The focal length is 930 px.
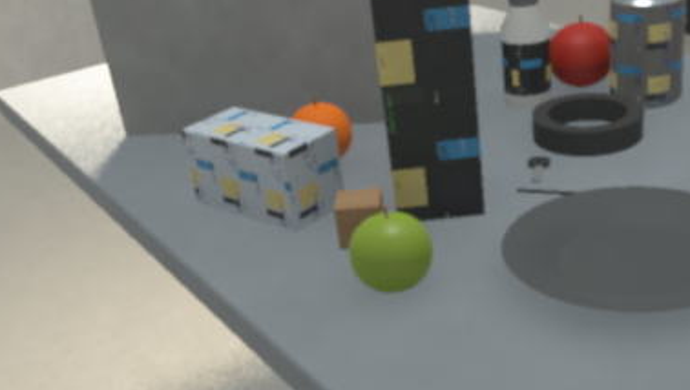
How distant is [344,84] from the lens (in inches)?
38.33

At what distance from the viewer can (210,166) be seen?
82.1 cm

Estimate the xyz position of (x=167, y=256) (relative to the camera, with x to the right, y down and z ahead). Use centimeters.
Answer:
(-14.7, 5.1, 78.9)

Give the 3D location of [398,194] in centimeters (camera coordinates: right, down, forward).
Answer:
(4.4, -0.1, 75.3)

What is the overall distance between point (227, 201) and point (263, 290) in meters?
0.152

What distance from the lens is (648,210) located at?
2.313 feet

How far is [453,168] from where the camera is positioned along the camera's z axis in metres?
0.741

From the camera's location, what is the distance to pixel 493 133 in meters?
0.916

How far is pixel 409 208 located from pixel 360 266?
4.96 inches

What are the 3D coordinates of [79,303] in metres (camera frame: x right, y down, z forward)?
(-0.556, 0.230, 2.009)

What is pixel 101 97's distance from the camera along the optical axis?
1.189 metres

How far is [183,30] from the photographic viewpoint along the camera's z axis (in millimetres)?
980

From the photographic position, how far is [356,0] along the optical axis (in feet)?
3.062

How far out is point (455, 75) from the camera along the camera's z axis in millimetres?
709

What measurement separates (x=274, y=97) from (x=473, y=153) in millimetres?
320

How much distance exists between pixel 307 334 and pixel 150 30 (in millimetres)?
474
